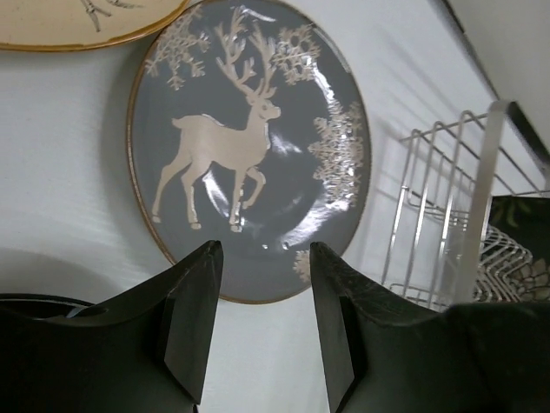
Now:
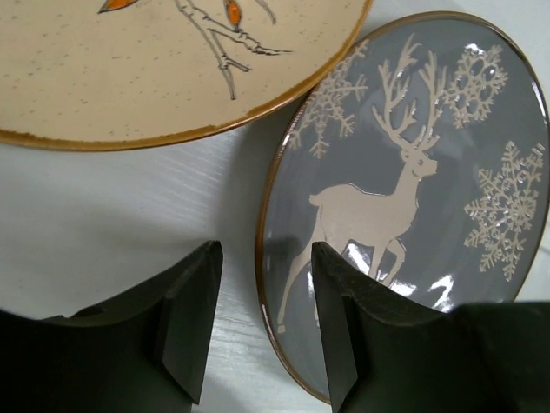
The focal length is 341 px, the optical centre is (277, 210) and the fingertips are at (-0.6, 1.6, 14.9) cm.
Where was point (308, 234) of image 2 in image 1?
[174, 150]
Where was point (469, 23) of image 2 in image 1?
[278, 5]
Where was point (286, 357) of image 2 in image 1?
[163, 245]
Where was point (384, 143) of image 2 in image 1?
[231, 87]
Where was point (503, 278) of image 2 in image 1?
[349, 205]
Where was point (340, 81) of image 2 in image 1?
[184, 32]
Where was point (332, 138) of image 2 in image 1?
[186, 76]
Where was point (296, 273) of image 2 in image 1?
[168, 178]
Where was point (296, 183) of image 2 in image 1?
[158, 105]
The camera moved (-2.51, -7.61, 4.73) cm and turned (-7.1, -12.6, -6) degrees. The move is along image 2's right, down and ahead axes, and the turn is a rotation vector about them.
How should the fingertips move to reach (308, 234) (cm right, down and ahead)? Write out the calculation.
In image 1: (174, 150)
Lens distortion: small
Corrected for the turn = (174, 150) rotated by (7.1, 12.6, 6) degrees = (259, 102)
Shift in y = 102 - 234 = -132 px
Pixels from centre = 102 - 210 = -108 px
Depth = (focal length * move down - pixels from centre * move ahead) / shift = (341 * (-7.61) - (-108) * 4.73) / (-132) = (-2595.01 - (-510.84)) / (-132) = -2084.17 / (-132) = 15.8 cm
Right of the camera = (x - centre x) * depth / focal length = (308 - 277) * 15.8 / 341 = 1.4 cm
Down from the camera = (y - centre y) * depth / focal length = (234 - 210) * 15.8 / 341 = 1.1 cm
Offset = (right, down, depth) - fingertips = (1.4, 1.1, 15.8) - (-0.6, 1.6, 14.9) = (2.0, -0.5, 0.9) cm
Would closing now pinch that exact spot? maybe
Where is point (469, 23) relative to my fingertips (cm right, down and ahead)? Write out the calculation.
In image 1: (278, 5)
Lens distortion: small
Corrected for the turn = (278, 5) rotated by (7.1, 12.6, 6) degrees = (385, -61)
Shift in x = 385 - 469 = -84 px
Pixels from centre = 385 - 277 = 108 px
Depth = (focal length * move right - pixels from centre * move ahead) / shift = (341 * (-2.51) - 108 * 4.73) / (-84) = (-855.91 - 510.84) / (-84) = -1366.75 / (-84) = 16.3 cm
Right of the camera ~ 9.3 cm
Down from the camera ~ -9.1 cm
Offset = (right, down, depth) - fingertips = (9.3, -9.1, 16.3) - (-0.6, 1.6, 14.9) = (9.9, -10.7, 1.4) cm
Would closing now pinch that exact spot? no
